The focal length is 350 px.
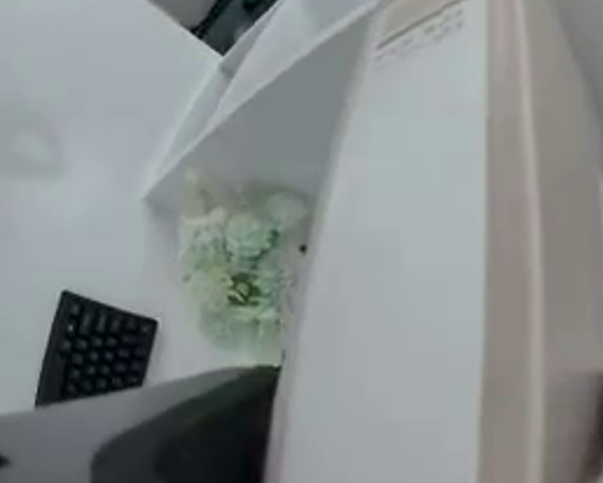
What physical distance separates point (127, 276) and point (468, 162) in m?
0.540

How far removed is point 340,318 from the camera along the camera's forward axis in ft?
0.317

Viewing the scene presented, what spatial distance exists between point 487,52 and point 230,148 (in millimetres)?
281

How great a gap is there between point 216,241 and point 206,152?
8.6 cm

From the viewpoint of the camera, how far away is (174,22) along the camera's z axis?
59.5cm

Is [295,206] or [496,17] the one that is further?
[295,206]

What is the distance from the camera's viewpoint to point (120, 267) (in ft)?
1.723

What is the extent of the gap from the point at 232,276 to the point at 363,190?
27.6cm

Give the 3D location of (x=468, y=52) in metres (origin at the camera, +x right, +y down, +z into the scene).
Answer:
(0.047, -0.058, 0.088)

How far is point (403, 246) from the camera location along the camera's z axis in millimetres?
87

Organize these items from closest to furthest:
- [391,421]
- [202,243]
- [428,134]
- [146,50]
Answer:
[391,421] < [428,134] < [202,243] < [146,50]

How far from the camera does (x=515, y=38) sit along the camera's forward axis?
65 millimetres

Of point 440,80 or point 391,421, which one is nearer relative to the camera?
point 391,421

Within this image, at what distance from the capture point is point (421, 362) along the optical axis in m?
0.070

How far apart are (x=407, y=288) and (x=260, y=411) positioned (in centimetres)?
4.1

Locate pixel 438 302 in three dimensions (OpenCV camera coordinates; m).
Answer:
(0.028, 0.014, 0.072)

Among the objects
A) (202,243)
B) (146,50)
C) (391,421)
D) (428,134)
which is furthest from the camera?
(146,50)

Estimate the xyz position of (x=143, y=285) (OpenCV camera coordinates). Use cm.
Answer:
(-22.9, 6.5, 53.8)

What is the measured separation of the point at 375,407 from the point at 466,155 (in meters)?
0.064

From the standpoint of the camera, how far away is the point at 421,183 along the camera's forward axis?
8.8 cm

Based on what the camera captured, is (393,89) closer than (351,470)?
No

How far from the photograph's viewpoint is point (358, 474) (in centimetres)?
7.3

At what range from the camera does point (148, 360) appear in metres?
0.517
